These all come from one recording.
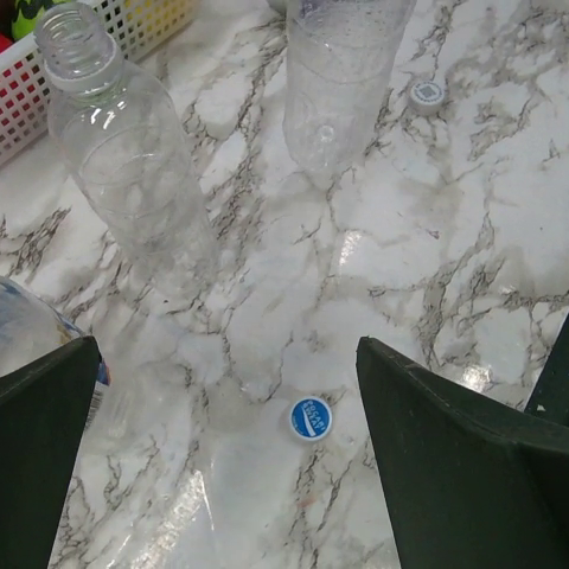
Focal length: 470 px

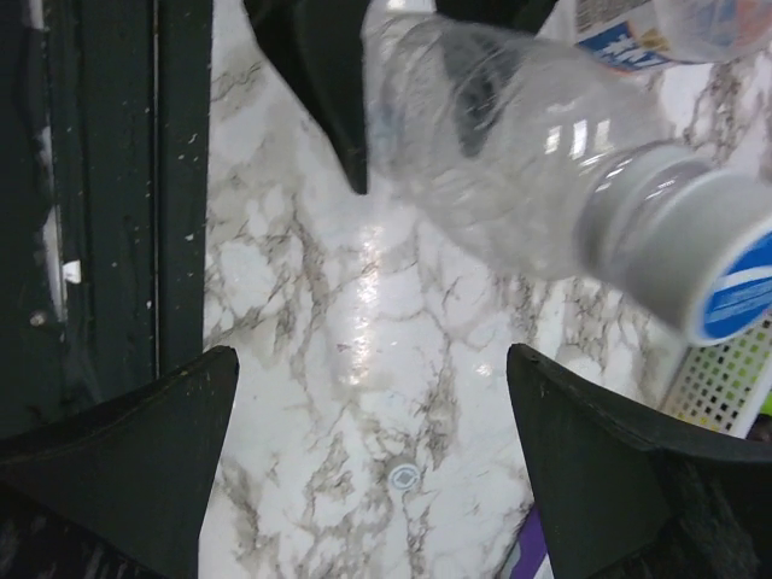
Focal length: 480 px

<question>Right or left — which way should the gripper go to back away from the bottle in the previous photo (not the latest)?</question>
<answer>Right</answer>
